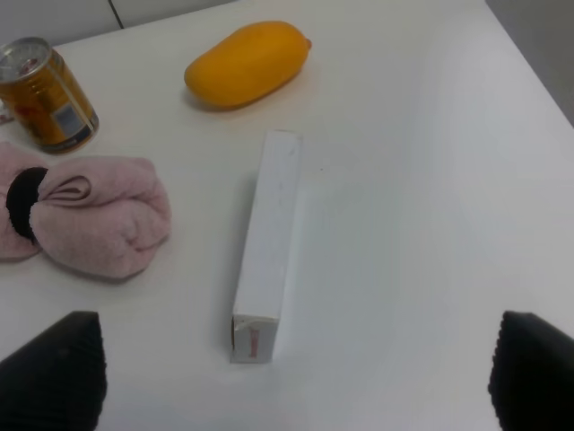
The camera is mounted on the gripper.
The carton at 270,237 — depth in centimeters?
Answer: Approx. 36.0 cm.
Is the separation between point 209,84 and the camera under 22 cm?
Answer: No.
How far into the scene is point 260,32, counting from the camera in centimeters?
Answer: Approx. 52.6 cm.
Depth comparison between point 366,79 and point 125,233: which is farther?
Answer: Point 366,79.
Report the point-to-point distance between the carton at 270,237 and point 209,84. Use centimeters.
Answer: Approx. 21.9 cm.
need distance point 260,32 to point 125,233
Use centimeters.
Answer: Approx. 24.1 cm.
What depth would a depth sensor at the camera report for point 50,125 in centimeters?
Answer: Approx. 51.8 cm.
